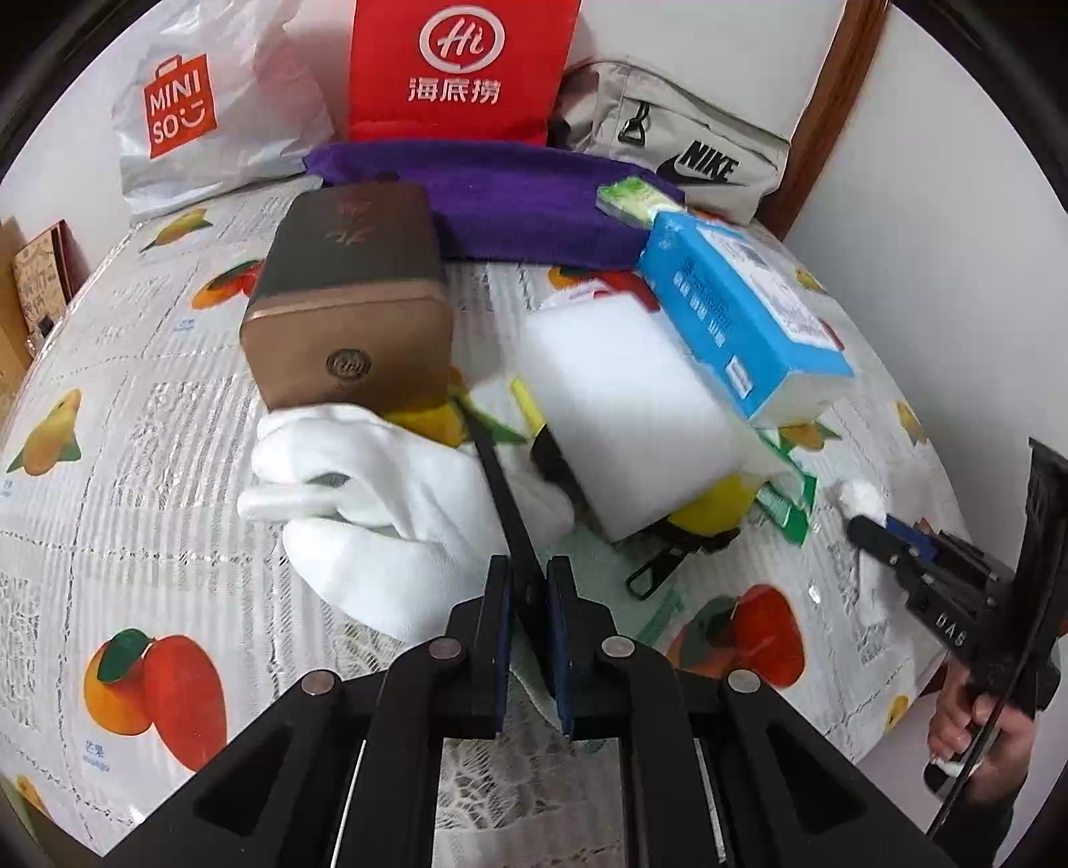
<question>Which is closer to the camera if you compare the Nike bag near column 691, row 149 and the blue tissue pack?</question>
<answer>The nearer one is the blue tissue pack.</answer>
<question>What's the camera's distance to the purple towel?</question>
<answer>About 30.9 cm.</answer>
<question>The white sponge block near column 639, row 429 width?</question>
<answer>It's about 5.4 cm across.</answer>
